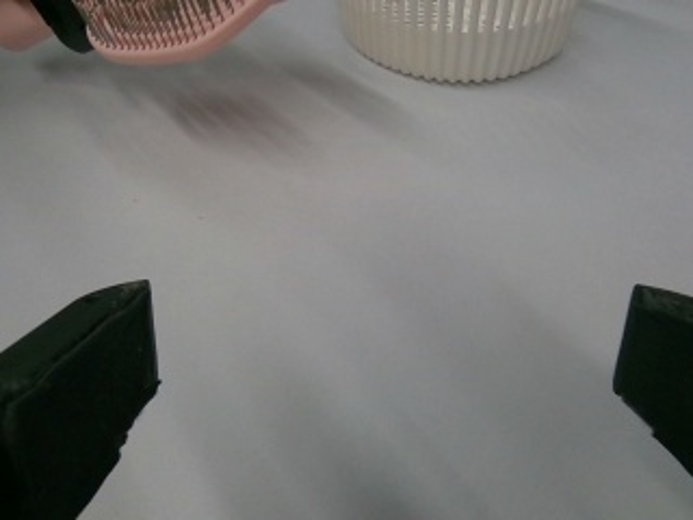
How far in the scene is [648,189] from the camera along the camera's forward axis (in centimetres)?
20.6

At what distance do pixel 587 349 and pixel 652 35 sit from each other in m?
0.227

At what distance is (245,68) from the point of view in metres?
0.299

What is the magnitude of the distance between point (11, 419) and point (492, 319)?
0.489 ft

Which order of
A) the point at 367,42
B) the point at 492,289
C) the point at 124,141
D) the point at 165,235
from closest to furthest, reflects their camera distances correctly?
the point at 492,289, the point at 165,235, the point at 124,141, the point at 367,42

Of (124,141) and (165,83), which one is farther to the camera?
(165,83)

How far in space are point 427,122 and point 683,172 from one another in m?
0.118

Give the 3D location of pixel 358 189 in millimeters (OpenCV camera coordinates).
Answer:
(5, -33, 220)

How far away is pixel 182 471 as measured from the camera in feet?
0.476

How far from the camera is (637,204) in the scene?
201 mm

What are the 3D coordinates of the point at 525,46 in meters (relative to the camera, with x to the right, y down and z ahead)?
(0.095, -0.114, 0.252)

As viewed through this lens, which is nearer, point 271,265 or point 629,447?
point 629,447

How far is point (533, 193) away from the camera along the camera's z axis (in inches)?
8.24

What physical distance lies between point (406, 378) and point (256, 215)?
4.01 inches

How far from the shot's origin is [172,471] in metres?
0.145

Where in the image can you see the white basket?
(458,37)

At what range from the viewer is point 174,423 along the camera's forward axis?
155 mm

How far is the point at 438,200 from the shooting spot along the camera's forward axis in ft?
0.693
